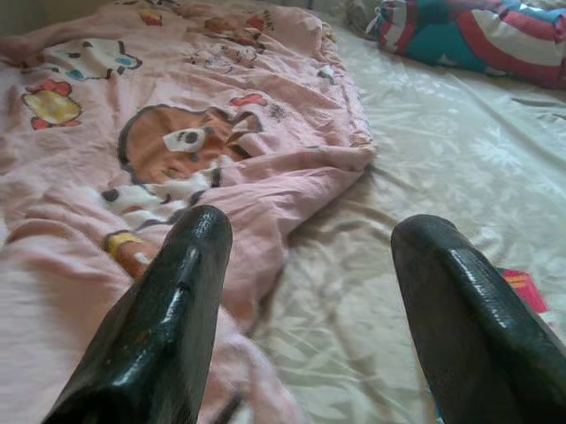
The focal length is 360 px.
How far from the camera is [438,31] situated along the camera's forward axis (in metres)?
0.93

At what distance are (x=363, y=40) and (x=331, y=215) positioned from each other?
82.9cm

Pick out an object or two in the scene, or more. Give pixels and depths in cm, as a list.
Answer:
- blanket [178,132]: 48.3 cm

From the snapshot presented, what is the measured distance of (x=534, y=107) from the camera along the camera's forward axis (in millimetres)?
829

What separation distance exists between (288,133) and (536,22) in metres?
0.81

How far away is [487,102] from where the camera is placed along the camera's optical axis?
813 mm

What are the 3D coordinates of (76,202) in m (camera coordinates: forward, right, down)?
(0.301, -0.176, -0.011)

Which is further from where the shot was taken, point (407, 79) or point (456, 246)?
point (407, 79)

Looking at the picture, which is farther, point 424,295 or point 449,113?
point 449,113

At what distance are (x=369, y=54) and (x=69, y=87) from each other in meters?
0.74

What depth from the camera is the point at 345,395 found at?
0.28m

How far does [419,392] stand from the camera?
284 mm

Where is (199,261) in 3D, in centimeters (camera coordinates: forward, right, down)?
(7.6, -1.8, 1.0)

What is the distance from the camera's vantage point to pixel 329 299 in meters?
0.35

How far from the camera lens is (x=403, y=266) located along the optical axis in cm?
9.7

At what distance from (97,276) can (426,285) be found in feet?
0.74

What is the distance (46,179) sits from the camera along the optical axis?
0.38 m

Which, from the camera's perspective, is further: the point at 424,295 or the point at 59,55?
the point at 59,55
